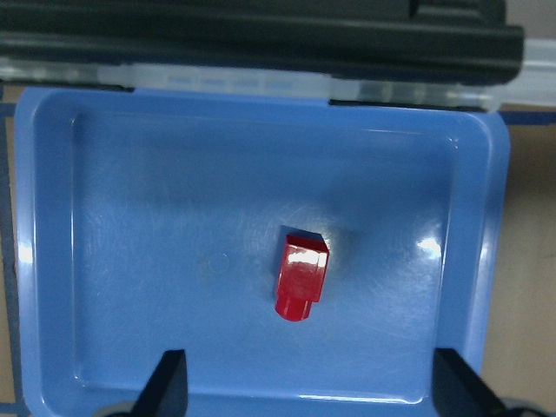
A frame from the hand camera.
Under 50 centimeters from the camera, the point at (97,208)?
A) No
B) Yes
B) Yes
Range to the point at (281,215)?
A) 30.0 centimeters
B) 20.0 centimeters
A) 30.0 centimeters
Which one's further back, the point at (192,56) or the point at (541,135)?
A) the point at (541,135)
B) the point at (192,56)
A) the point at (541,135)
How far from the camera would you say the point at (262,367) is?
A) 14.8 centimeters
B) 31.7 centimeters
B) 31.7 centimeters
Tell me the distance from the viewpoint to the point at (229,29).
A) 26.5 centimeters
B) 5.5 centimeters
C) 12.1 centimeters
D) 58.0 centimeters
C) 12.1 centimeters
What distance is the point at (501,386) from the camera at?
A) 19.2 centimeters
B) 32.1 centimeters
B) 32.1 centimeters
What is the direct line distance between the point at (229,29) and the point at (192,56)?
A) 3.0 centimeters
B) 1.4 centimeters
B) 1.4 centimeters
